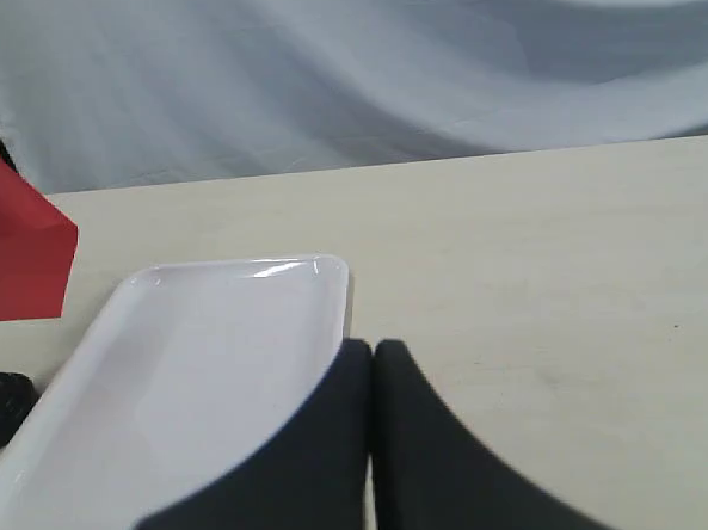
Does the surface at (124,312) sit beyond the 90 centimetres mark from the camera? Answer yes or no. No
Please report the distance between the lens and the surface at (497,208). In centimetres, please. 56.4 centimetres from the camera.
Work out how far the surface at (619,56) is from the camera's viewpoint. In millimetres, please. Looks like 689 millimetres.
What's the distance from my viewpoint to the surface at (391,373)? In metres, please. Maybe 0.106 metres.
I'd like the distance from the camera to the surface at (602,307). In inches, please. Roughly 16.9 inches from the viewpoint.
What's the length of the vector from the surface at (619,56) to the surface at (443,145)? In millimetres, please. Around 228 millimetres.
